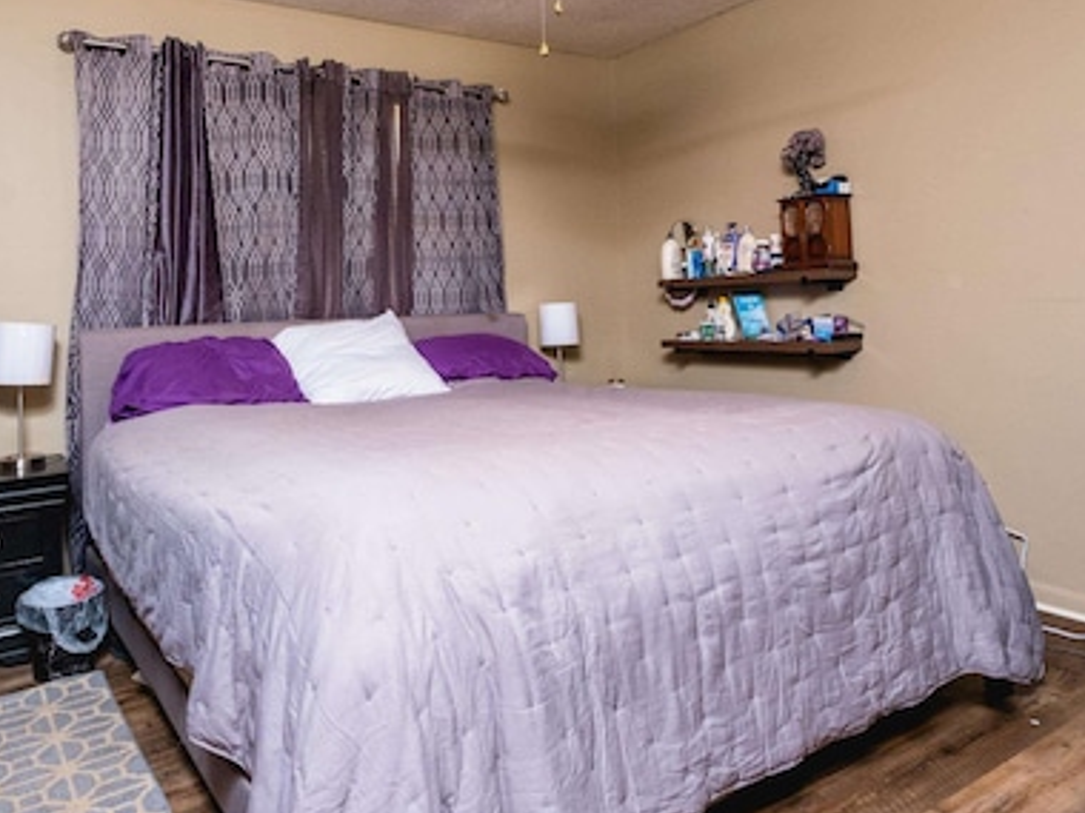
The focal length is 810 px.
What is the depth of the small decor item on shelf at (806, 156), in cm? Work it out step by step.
Edges: (803, 128), (803, 191)
True size ≈ 26.5 cm
Apparent size = 191 − 128 = 63 px
Distance = focal length × true size / apparent size = 810 × 26.5 / 63 = 340.7 cm
